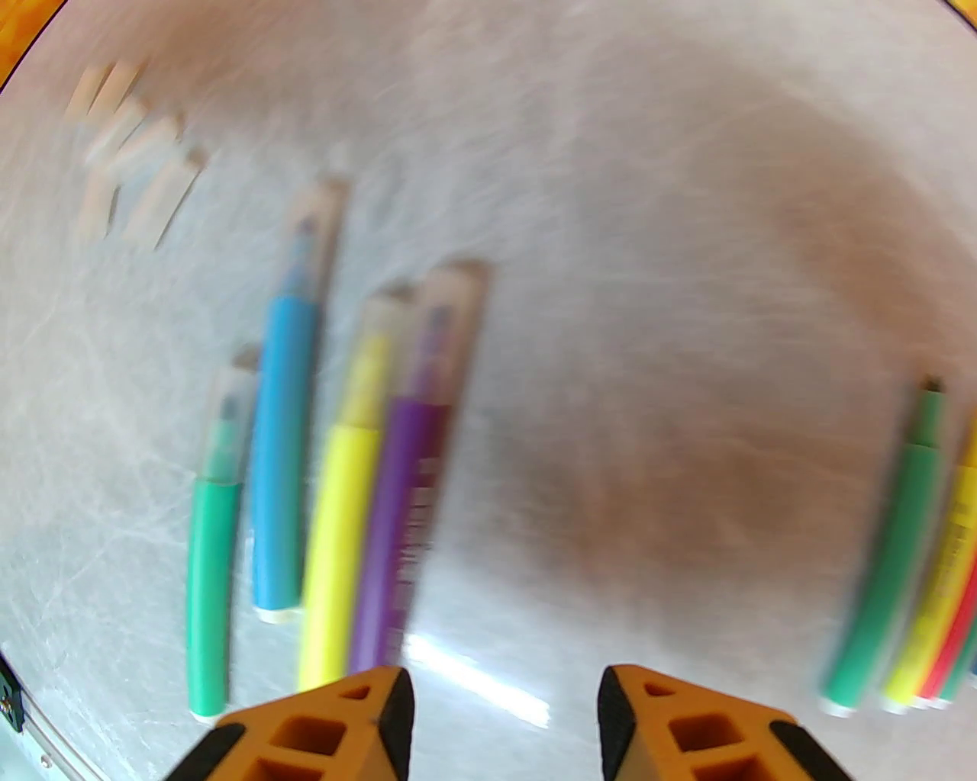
> Would a 0.1 m advance along the gripper axis leave the fingertips short of the level of the blue pen at (276, 448)?
1. Yes 2. No
2
> For alignment with the gripper, which side of the frame should the yellow pen at (333, 554) be shifted toward?
1. left 2. right
2
> Vertically in the image, from the translucent pen cap at (235, 384) to the yellow pen at (333, 554): up or down?
1. down 2. up
1
> In the camera image, which side of the hand is the translucent pen cap at (235, 384) on: right or left?
1. left 2. right
1
